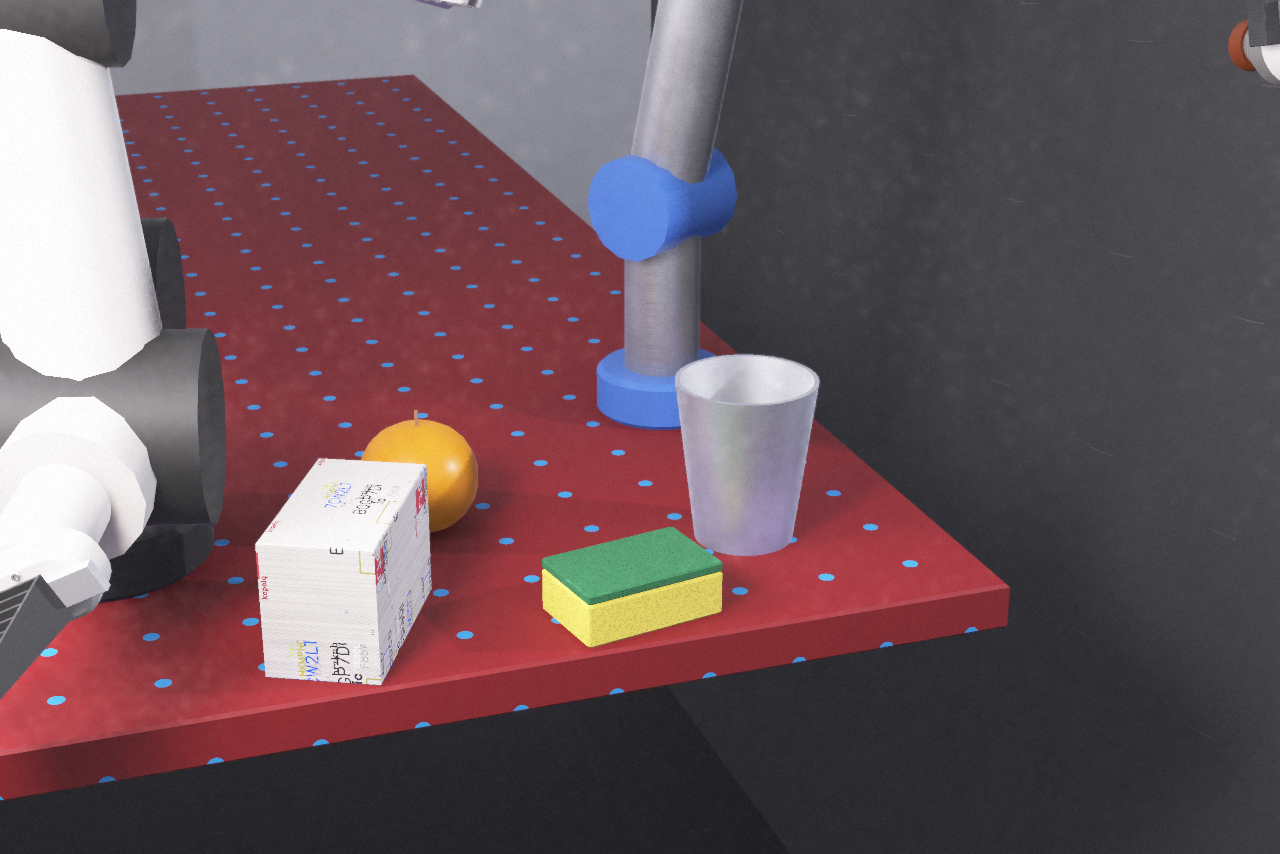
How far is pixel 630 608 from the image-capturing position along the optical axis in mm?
1131

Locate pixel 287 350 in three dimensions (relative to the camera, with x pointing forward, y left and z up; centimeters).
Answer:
(158.9, 28.2, 6.1)

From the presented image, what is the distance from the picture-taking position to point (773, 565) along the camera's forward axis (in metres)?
1.229

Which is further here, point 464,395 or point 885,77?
point 885,77

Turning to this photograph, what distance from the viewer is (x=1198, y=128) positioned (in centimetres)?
151.6

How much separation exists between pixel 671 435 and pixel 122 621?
17.05 inches

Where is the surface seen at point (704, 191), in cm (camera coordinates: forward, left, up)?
(139.3, -4.5, 16.5)

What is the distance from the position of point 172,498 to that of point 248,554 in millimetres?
195

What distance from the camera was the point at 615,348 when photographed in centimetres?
159.5

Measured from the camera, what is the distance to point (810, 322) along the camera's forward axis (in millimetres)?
2268

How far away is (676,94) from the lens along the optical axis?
4.420 ft

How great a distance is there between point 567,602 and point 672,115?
1.264 ft

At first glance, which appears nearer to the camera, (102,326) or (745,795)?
(102,326)

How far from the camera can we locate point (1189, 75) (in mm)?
1519

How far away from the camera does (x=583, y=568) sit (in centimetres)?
114.7

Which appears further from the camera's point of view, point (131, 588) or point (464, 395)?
point (464, 395)

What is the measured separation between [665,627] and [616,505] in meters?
0.176
